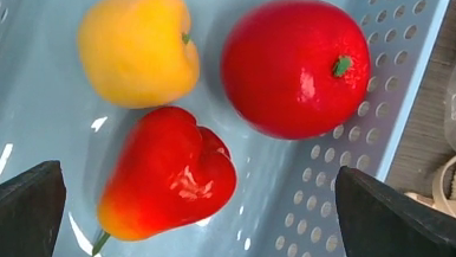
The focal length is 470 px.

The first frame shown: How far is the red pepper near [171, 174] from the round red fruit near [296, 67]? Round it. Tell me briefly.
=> Somewhere around 3 inches.
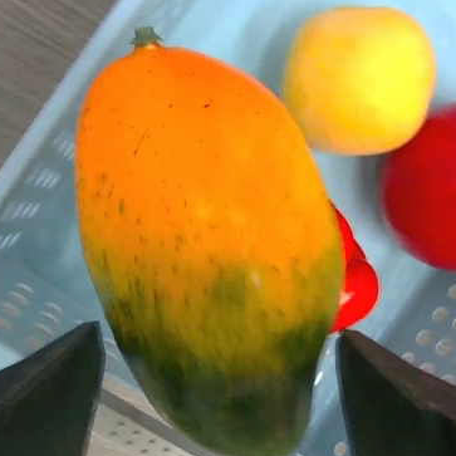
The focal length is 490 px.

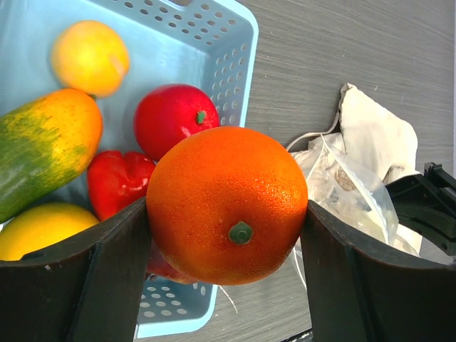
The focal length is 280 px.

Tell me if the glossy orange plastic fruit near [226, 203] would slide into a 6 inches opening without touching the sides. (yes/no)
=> yes
